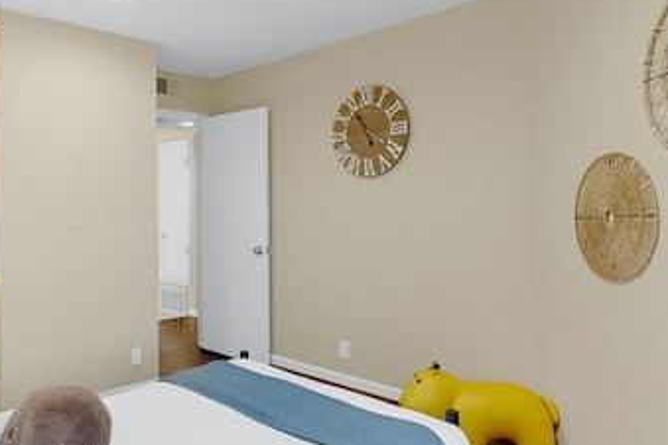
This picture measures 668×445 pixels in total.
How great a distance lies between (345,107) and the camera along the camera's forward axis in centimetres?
416

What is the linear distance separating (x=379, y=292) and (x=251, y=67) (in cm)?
220

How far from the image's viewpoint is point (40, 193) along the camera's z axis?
125 inches

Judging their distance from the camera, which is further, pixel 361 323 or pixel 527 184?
pixel 361 323

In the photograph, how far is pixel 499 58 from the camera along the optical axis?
350 cm

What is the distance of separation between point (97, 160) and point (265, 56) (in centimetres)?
164

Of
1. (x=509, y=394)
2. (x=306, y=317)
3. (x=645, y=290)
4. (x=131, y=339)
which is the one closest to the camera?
(x=645, y=290)

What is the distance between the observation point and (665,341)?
7.85ft

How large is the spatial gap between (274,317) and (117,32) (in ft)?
8.34

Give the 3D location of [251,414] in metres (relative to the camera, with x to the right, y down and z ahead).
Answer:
(-0.31, 0.69, 1.99)

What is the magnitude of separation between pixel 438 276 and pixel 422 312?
26 cm

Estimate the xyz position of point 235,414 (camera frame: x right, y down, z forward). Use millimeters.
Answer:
(-364, 693, 1995)

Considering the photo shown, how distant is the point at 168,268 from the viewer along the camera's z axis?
6791mm

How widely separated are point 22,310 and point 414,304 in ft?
8.17

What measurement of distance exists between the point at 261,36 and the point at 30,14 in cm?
153

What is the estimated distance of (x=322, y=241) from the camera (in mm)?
4349

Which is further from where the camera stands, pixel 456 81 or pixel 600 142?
pixel 456 81

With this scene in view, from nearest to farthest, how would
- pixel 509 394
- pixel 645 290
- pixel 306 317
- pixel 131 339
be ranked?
pixel 645 290
pixel 509 394
pixel 131 339
pixel 306 317

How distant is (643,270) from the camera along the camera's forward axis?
2.51m

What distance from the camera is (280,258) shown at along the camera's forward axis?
4.62 metres

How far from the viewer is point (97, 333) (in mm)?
3447

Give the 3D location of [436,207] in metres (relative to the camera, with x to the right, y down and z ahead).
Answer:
(0.62, -0.10, 3.77)

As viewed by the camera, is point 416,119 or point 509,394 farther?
point 416,119
